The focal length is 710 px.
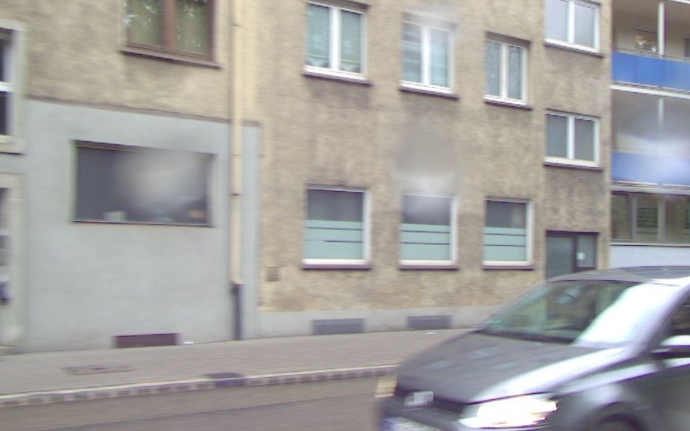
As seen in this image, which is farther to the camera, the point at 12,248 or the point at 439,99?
the point at 439,99

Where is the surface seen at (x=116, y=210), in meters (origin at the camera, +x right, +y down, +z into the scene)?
(-3.73, -0.09, 11.40)

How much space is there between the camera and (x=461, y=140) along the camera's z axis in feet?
50.6

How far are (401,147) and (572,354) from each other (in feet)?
34.2

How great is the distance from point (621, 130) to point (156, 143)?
15.4 m

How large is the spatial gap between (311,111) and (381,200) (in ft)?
7.26

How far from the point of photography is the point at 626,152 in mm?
20138

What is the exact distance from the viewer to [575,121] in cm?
1760

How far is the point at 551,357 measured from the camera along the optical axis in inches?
168

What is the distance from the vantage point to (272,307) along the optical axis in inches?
505

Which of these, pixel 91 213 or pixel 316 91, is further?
pixel 316 91

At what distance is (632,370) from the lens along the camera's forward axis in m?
4.28

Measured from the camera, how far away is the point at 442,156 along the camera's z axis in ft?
49.4

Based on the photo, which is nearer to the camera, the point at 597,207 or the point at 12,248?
the point at 12,248

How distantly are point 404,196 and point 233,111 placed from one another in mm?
4107

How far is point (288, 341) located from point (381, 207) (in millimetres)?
3666

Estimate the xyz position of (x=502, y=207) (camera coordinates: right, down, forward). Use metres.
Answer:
(3.60, -0.16, 16.55)

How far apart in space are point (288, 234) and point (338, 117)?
7.98 ft

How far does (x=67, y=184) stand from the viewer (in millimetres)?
10816

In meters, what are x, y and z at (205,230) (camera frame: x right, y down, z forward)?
(-2.41, 0.25, 12.16)

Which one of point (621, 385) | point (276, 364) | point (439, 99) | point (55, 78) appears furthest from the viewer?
point (439, 99)

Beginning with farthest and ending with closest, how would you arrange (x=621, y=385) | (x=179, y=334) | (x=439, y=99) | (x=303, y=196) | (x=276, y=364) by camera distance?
(x=439, y=99), (x=303, y=196), (x=179, y=334), (x=276, y=364), (x=621, y=385)

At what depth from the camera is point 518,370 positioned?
4.16 metres
